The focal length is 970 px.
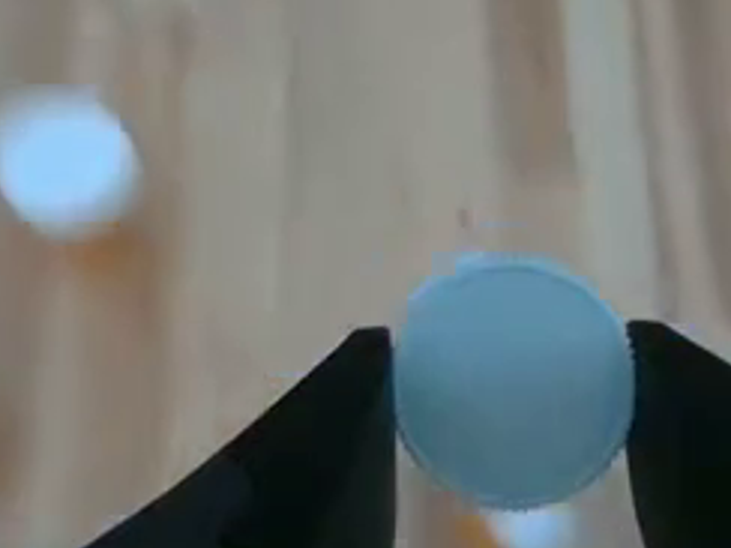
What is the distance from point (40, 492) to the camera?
364 mm

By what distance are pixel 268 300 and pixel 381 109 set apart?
0.333 ft

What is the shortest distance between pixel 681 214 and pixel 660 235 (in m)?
0.016

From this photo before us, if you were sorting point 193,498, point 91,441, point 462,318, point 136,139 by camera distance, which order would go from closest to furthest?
point 193,498
point 462,318
point 91,441
point 136,139

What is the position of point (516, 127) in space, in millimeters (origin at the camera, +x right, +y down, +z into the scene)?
(70, -68, 441)

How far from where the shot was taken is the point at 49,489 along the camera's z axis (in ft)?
1.197

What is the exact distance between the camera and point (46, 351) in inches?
14.82

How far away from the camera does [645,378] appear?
0.094 m

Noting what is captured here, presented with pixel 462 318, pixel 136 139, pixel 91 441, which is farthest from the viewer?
pixel 136 139

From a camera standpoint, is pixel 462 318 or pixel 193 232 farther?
pixel 193 232

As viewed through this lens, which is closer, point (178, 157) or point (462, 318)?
point (462, 318)

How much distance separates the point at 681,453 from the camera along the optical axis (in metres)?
0.084

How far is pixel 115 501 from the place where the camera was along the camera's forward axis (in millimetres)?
368

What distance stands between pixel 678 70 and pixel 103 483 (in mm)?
323

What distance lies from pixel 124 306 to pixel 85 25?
0.408 ft

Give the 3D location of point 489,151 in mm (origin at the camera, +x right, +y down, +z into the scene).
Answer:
(56, -56, 433)

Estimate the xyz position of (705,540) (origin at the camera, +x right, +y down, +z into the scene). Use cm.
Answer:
(2.8, 2.2, 8.0)

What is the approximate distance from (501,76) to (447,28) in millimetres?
34

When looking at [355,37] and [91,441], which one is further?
[355,37]

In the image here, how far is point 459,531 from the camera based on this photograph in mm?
388

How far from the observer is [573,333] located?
3.90 inches

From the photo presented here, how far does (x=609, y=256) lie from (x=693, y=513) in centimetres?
36.0

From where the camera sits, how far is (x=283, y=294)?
39.6 cm
